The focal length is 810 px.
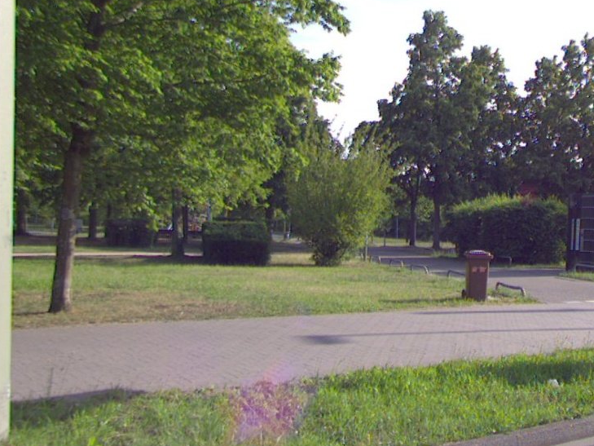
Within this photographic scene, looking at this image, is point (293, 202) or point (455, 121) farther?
point (455, 121)

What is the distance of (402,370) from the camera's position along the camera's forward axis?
7373 millimetres

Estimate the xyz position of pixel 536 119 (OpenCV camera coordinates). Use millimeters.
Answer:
(17045, -7095, 55926)

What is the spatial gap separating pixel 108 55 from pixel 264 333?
3.77 metres

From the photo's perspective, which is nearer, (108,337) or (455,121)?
(108,337)

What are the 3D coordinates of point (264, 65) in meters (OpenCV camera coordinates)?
(-0.44, -2.17, 11.89)

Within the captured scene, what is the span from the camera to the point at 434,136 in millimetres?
44572

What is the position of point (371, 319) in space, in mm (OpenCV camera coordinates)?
(1068, 1297, 11274)

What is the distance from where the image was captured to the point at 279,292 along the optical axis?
1525 centimetres

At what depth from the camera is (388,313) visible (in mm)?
12068

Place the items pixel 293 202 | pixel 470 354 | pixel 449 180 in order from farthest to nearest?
pixel 449 180
pixel 293 202
pixel 470 354

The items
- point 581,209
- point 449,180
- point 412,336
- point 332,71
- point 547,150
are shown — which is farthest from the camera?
point 547,150

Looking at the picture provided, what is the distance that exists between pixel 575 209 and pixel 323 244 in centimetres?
914

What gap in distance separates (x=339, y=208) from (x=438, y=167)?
71.7 ft

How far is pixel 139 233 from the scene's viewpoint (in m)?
41.3

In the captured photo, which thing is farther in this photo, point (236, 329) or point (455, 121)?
point (455, 121)

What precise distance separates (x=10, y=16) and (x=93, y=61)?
15.3ft

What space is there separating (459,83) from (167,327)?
133 feet

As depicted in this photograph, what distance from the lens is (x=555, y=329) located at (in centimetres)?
1094

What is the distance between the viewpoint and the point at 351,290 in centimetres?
1592

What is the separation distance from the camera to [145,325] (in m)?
10.1

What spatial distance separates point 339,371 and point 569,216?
2281 cm

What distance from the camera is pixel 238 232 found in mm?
28311
